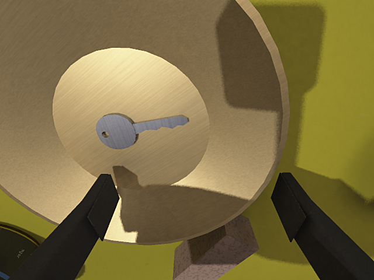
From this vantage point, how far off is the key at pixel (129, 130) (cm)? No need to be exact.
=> ~10 centimeters.
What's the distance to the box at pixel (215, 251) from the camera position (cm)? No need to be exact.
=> ~13 centimeters.
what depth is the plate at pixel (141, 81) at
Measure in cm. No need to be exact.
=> ~9 centimeters.
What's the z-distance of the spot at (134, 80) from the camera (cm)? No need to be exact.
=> ~9 centimeters.
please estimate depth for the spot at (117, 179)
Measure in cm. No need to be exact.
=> ~13 centimeters.
